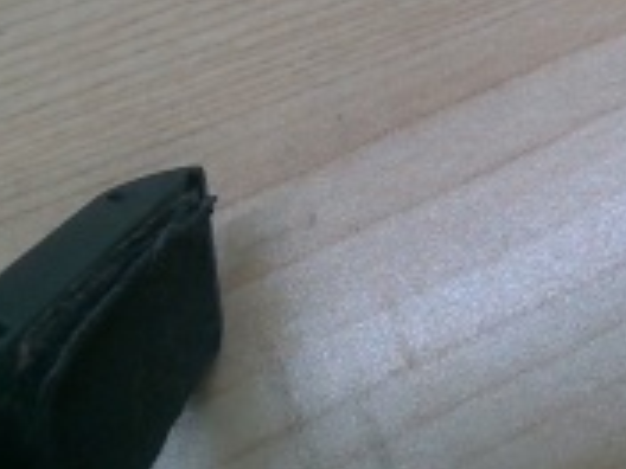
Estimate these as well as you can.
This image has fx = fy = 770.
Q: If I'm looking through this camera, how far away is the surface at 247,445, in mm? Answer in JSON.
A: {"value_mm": 104}
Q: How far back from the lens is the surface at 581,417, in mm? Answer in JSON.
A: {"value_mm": 96}
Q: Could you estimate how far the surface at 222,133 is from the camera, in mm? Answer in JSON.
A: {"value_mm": 116}
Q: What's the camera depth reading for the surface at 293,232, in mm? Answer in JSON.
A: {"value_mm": 110}
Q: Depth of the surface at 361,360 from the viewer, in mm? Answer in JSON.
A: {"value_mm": 104}
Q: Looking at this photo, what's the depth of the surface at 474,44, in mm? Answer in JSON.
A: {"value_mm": 112}
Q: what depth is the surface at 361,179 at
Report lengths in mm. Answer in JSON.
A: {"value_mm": 110}
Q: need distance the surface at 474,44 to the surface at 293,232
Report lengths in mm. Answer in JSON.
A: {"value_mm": 38}
